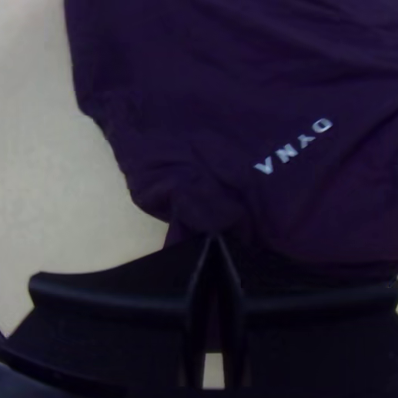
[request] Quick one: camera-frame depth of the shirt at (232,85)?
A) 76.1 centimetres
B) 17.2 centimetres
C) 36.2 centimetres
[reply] B)
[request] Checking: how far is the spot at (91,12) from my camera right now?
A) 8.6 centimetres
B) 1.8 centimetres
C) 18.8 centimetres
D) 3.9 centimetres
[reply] C)
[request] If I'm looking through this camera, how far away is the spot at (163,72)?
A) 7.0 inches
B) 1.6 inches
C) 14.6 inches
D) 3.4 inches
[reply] A)
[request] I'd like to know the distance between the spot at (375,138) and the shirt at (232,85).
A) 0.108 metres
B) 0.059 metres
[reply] A)
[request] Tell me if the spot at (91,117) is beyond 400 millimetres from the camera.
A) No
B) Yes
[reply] A)
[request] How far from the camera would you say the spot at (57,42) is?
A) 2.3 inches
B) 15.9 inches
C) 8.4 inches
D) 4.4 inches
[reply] C)
